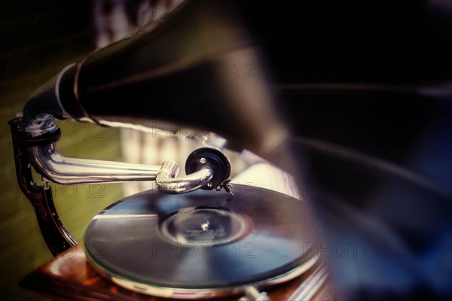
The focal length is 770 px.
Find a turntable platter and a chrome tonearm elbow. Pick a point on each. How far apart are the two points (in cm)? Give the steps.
Turntable platter: pixel (201, 241), depth ≈ 82.7 cm
Chrome tonearm elbow: pixel (113, 172), depth ≈ 87.3 cm
Difference in the image plane ≈ 12.5 cm
Depth difference = 87.3 - 82.7 = 4.6 cm
Straight-line distance = √(difference in the image plane² + depth difference²) = √(12.5² + 4.6²) = 13.3 cm
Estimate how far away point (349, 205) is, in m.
0.683
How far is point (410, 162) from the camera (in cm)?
64.5
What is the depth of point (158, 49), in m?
0.708
